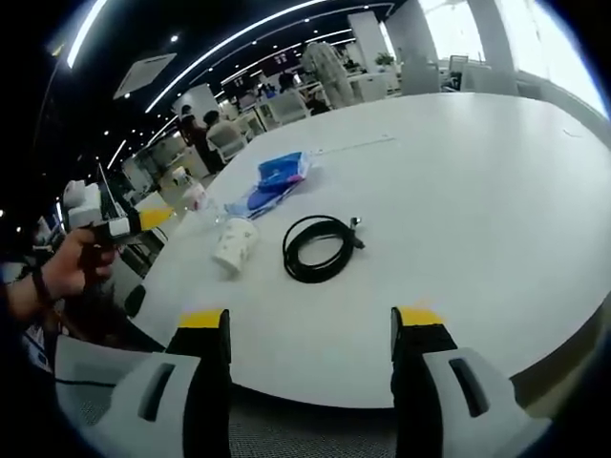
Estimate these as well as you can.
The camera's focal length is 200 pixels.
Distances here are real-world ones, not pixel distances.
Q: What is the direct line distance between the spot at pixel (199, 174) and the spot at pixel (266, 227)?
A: 445.6 centimeters
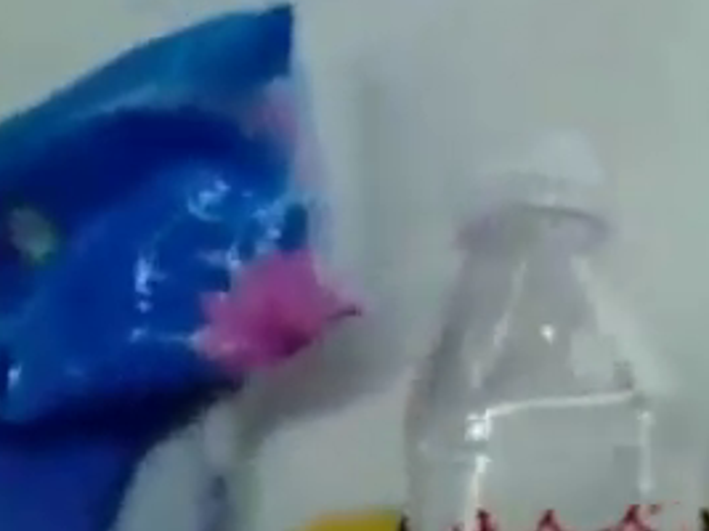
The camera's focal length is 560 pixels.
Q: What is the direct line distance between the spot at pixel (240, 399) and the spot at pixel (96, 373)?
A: 4.3 centimeters
